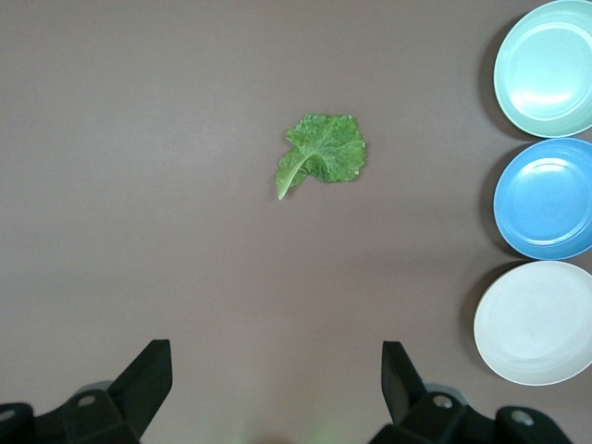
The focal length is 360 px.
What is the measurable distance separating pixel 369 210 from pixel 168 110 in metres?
0.375

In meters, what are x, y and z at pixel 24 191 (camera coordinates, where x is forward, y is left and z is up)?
(0.624, 0.482, 0.060)

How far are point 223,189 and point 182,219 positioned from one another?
0.090 metres

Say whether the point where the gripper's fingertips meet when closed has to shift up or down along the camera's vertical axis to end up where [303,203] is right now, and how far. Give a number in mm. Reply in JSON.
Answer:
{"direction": "up", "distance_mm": 101}

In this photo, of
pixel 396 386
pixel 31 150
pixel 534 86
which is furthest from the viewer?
pixel 31 150

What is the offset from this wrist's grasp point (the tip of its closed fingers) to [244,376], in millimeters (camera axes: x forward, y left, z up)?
(501, 91, -219)

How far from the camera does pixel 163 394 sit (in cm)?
14.3

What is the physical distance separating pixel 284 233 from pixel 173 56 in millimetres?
342

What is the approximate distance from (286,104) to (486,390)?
0.622 meters

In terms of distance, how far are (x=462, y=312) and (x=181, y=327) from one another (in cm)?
50.4

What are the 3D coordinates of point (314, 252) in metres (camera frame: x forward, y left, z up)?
(0.623, -0.028, -0.045)

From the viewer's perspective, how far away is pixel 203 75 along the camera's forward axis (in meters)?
0.583

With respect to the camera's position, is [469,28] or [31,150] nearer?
[469,28]

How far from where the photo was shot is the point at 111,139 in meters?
0.604

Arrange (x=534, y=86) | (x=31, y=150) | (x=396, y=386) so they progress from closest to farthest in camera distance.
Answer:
(x=396, y=386)
(x=534, y=86)
(x=31, y=150)

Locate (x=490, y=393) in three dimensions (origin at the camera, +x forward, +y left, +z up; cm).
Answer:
(65.1, -35.1, -30.7)

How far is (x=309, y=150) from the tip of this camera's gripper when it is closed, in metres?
0.454

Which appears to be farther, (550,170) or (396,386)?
(550,170)

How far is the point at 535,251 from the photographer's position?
588mm

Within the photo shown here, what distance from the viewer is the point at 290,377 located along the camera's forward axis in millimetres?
662

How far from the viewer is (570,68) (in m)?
0.548

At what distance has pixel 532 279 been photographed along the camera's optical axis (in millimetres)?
603

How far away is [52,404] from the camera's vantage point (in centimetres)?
69.0

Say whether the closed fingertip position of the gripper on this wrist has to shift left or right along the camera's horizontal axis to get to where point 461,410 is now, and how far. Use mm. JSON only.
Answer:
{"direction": "right", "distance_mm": 56}

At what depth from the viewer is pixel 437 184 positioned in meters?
0.597

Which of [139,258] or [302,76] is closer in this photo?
[302,76]

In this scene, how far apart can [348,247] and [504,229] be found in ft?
0.843
